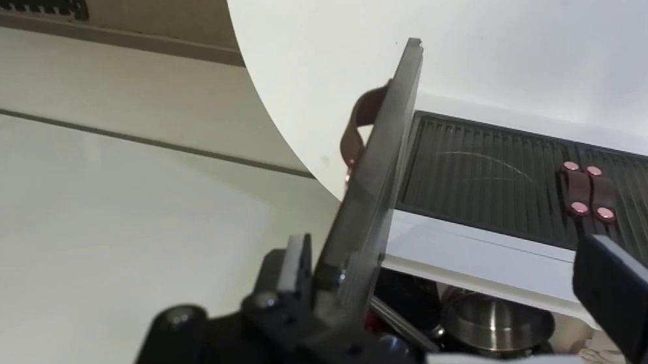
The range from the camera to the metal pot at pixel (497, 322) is 44cm.
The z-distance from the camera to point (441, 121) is 60cm.
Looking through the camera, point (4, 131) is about 122cm away.
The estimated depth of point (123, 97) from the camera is 137cm.
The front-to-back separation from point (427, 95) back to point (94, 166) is 46cm.
